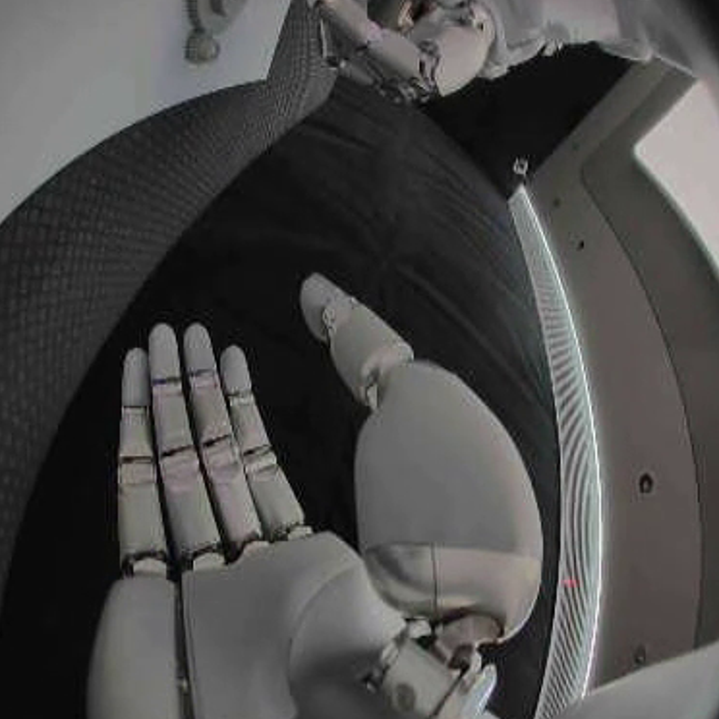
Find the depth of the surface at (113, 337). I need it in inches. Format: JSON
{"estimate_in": 6.9}
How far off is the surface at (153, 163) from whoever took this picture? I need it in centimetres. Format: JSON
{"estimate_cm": 13.9}
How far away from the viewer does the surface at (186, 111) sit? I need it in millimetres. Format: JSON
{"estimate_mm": 145}
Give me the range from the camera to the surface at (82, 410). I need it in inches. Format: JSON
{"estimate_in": 5.6}
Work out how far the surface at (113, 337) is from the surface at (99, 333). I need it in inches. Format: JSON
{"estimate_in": 1.0}
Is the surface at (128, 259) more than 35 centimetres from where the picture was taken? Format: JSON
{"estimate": false}
